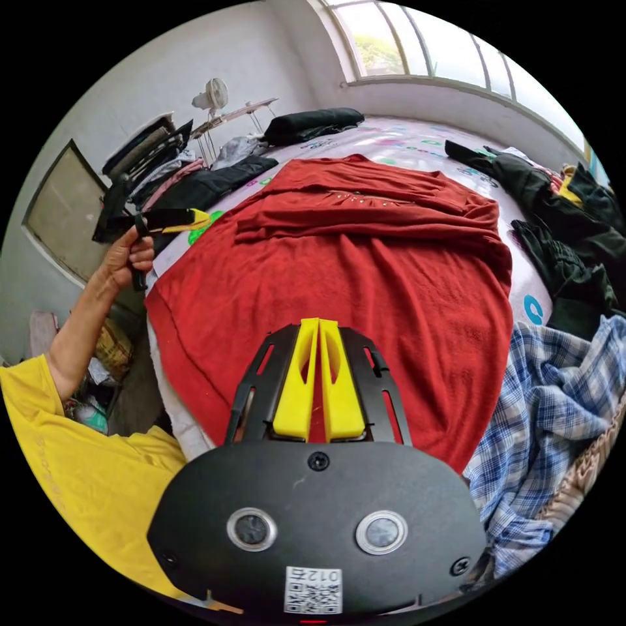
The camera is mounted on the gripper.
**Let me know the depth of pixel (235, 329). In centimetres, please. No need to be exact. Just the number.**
24

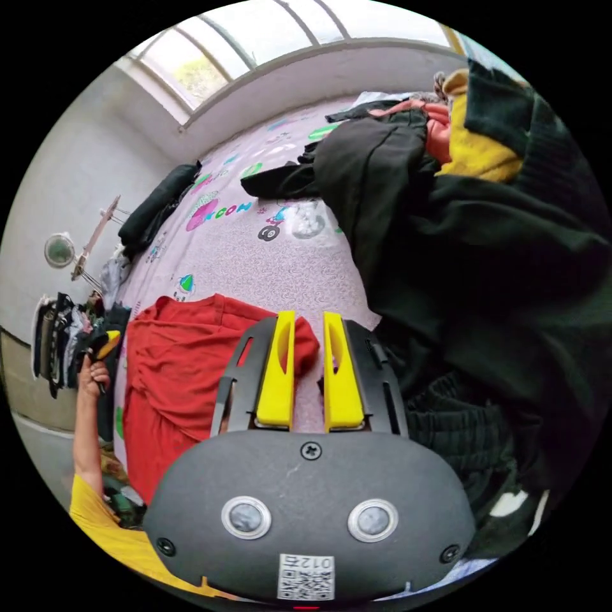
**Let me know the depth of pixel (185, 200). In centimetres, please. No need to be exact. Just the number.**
75

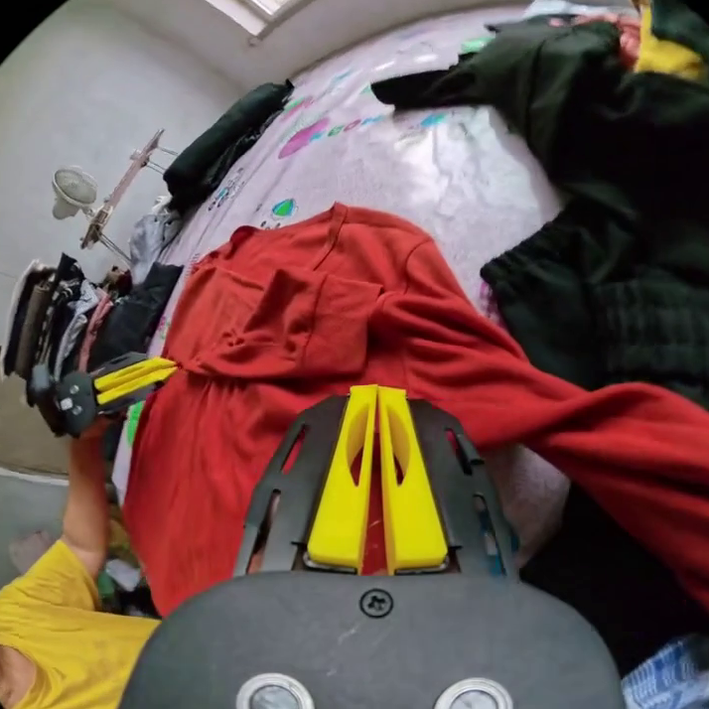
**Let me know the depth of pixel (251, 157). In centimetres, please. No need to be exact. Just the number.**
81

